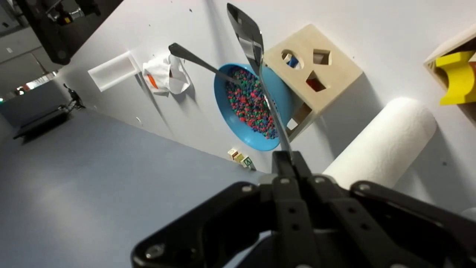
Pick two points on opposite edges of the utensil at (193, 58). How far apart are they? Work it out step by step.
Physical size ≈ 13.8 cm
Edges: (169, 46), (238, 80)
Apparent size = √((238 - 169)² + (80 - 46)²) = 77 px
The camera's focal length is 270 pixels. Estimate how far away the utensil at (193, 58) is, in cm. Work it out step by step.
Distance from the camera = focal length × physical size / apparent size = 270 × 13.8 / 77 = 48.4 cm
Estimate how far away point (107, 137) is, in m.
2.519
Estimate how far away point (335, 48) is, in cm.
52.4
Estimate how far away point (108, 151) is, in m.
2.176
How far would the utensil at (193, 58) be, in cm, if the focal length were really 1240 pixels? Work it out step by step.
Distance from the camera = focal length × physical size / apparent size = 1240 × 13.8 / 77 = 222.2 cm
